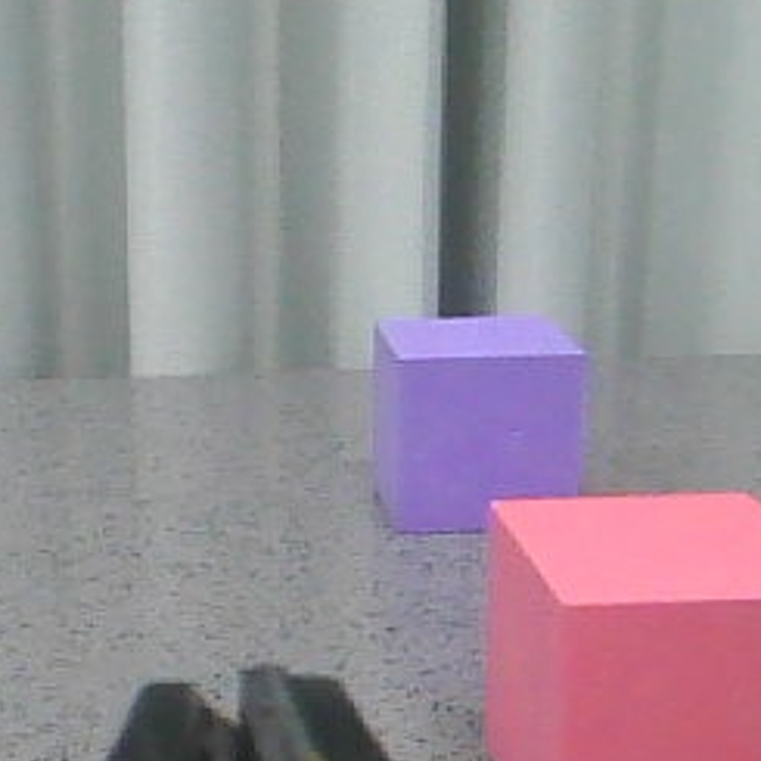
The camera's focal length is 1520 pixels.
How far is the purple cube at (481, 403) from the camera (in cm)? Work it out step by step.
Real size ≈ 7.5 cm
Endpoints: (481, 318), (481, 529)
Size in the image = 529 - 318 = 211 px
Distance = focal length × real size / size in the image = 1520 × 7.5 / 211 = 54.0 cm
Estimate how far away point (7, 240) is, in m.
0.72
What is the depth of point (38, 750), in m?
0.37
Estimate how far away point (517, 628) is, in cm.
32.9
